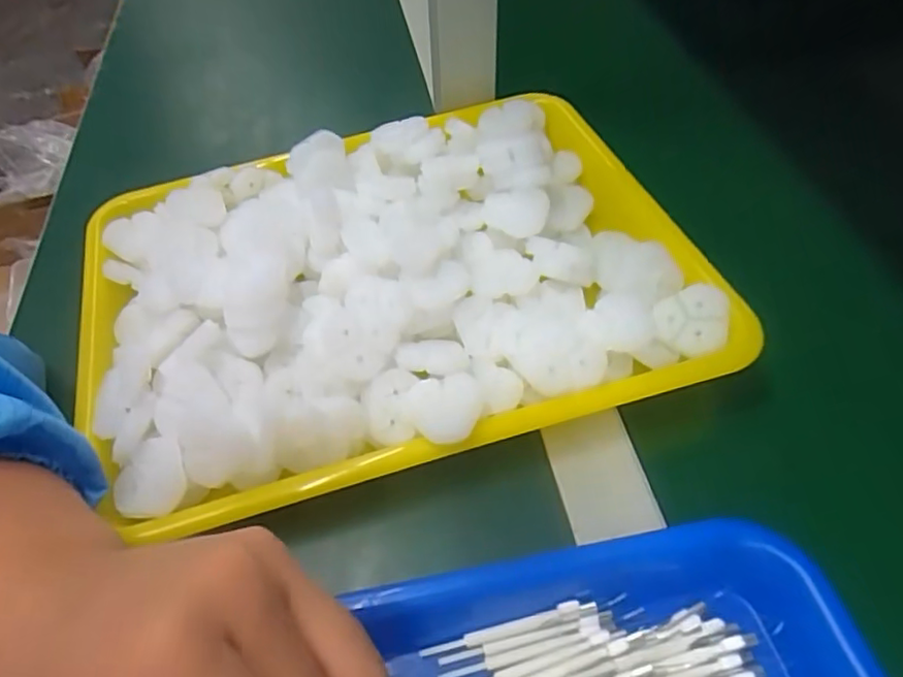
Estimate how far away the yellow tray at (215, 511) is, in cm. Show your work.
Endpoints: (75, 426), (692, 241)
Real size ≈ 35.8 cm
Size in pixels = √((692 − 75)² + (426 − 241)²) = 644 px
Focal length ≈ 640 px
Distance = focal length × real size / size in pixels = 640 × 35.8 / 644 = 35.6 cm
